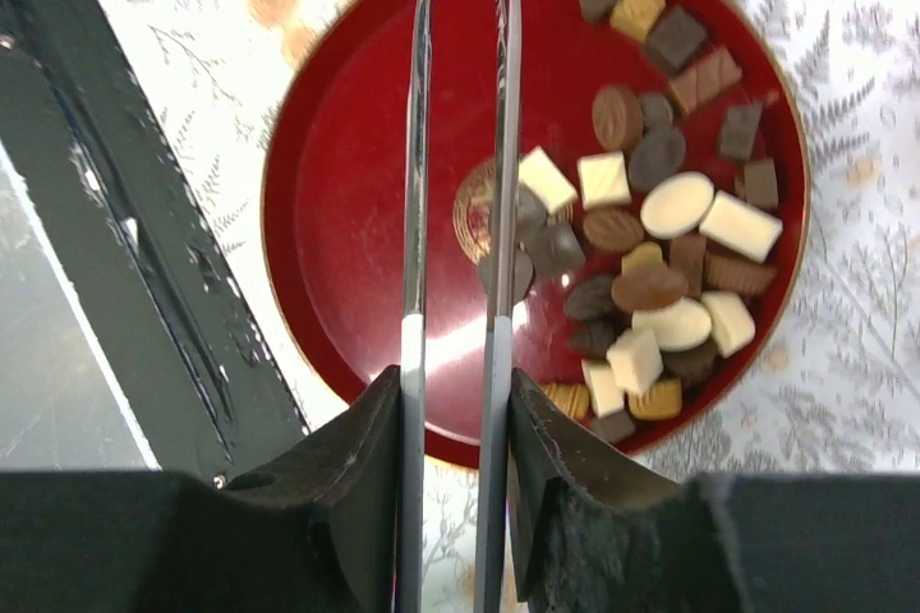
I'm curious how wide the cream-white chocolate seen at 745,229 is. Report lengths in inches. 0.9 inches
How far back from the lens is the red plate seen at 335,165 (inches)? 13.7 inches
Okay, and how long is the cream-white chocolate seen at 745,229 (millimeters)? 36 millimeters
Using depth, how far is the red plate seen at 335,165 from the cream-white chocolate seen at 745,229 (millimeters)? 240 millimeters
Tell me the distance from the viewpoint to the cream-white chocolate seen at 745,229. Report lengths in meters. 0.284 meters
